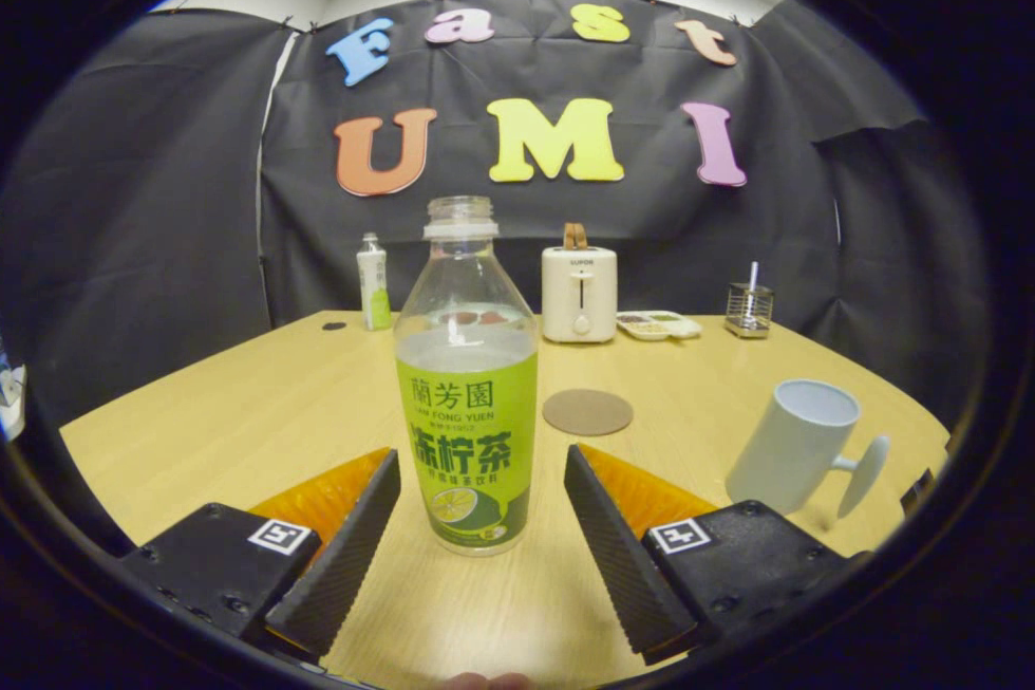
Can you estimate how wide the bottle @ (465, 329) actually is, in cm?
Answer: 5.1
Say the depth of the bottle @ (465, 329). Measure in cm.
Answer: 11.5
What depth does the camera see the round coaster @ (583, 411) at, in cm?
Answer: 31.4
